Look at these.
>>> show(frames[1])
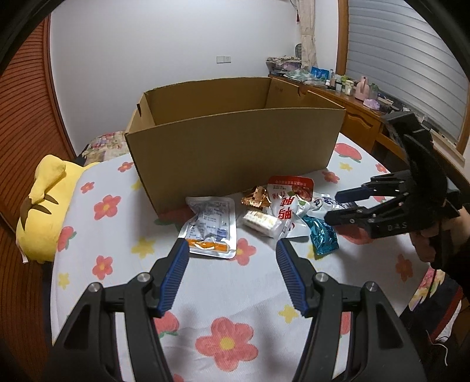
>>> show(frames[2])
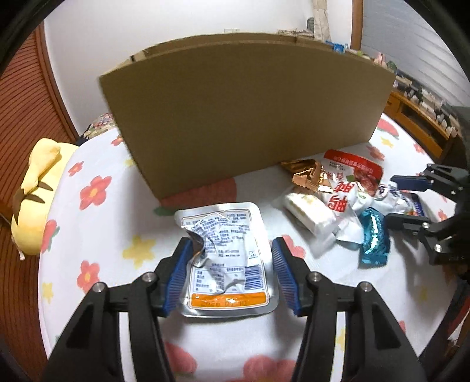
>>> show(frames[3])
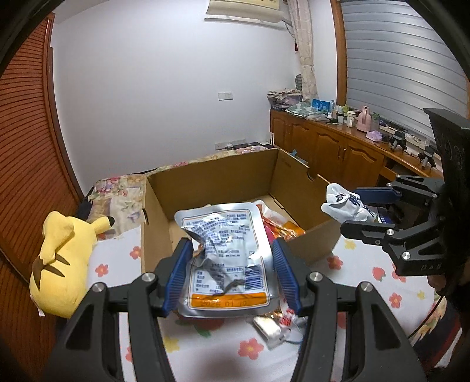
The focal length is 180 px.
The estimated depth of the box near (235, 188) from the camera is 0.42 meters.
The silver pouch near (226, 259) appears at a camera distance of 0.11 meters.
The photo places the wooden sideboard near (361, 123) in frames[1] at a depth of 1.03 meters.
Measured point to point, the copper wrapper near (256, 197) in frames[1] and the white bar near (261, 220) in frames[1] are 0.03 meters apart.
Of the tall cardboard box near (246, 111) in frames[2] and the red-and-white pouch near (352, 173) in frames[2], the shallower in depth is the tall cardboard box.
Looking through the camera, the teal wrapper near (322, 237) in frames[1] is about 0.19 meters away.
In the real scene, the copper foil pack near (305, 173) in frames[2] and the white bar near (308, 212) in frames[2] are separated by 0.04 meters, point to point.
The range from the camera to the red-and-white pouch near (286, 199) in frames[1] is 0.23 meters.
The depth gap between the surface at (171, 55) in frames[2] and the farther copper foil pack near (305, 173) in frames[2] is 0.08 meters.
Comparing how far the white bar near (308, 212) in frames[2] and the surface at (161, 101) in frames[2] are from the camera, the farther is the white bar near (308, 212) in frames[2].
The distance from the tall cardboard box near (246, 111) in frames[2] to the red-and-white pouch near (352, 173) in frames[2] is 0.12 meters.
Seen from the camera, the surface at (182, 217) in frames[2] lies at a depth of 0.12 meters.
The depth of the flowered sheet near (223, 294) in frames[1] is 0.16 meters.
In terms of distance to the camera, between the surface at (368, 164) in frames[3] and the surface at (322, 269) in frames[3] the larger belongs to the surface at (368, 164) in frames[3].
